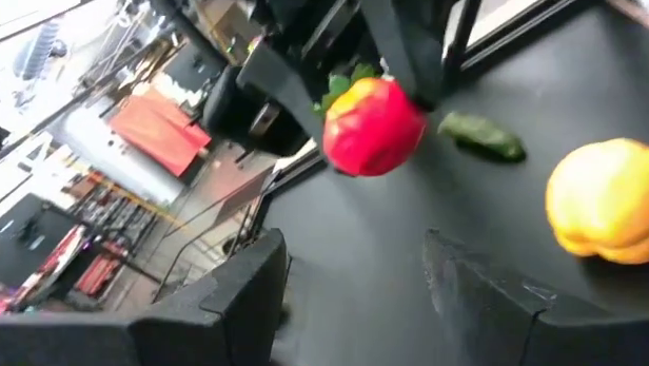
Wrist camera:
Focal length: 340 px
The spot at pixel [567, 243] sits 26 cm from the camera.
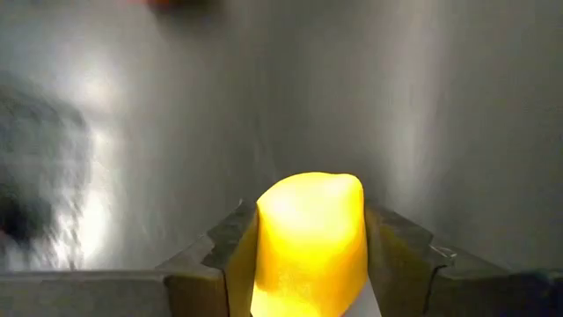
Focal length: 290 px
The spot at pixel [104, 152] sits 24 cm from the camera.
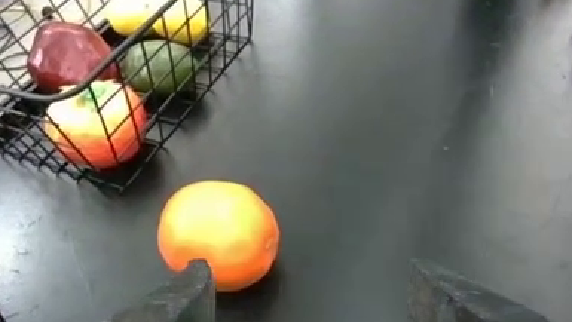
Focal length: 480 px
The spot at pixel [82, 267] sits 35 cm from the camera.
